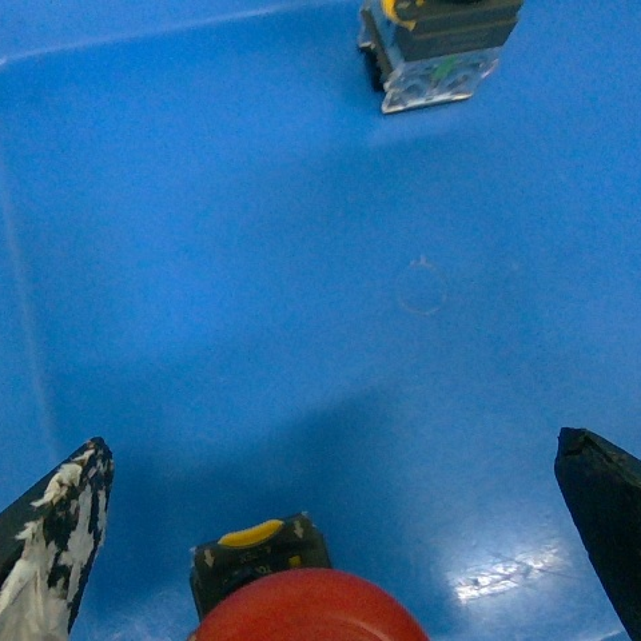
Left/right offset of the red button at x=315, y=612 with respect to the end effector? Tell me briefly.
Around 5 mm to the left.
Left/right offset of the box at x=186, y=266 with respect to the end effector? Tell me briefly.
Around 38 mm to the left.
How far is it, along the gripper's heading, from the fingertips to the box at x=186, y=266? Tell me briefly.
70 mm more.
